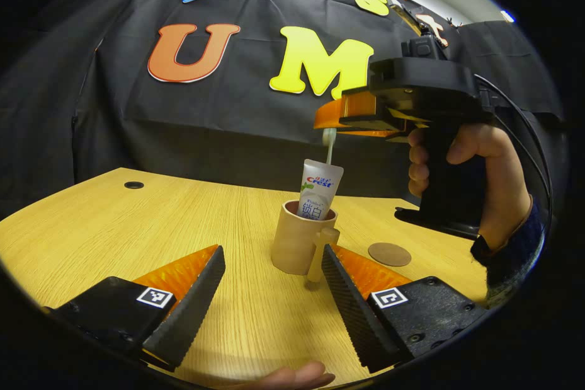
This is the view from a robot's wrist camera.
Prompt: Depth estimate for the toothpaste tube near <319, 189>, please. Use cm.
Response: 20.7 centimeters

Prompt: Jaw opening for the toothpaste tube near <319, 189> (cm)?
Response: 3.7 centimeters

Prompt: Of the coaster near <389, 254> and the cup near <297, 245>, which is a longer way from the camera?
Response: The coaster

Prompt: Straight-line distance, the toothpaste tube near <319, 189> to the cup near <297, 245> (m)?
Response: 0.081 meters

